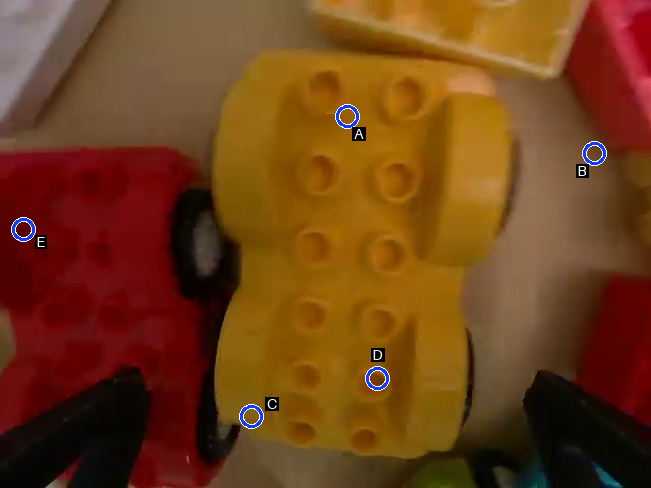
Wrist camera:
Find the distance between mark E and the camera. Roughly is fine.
roughly 0.09 meters

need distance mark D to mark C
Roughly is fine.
roughly 0.03 meters

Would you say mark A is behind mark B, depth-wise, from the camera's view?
no

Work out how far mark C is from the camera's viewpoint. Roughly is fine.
roughly 0.08 meters

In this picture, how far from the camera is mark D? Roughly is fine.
roughly 0.08 meters

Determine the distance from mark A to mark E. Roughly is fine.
roughly 0.08 meters

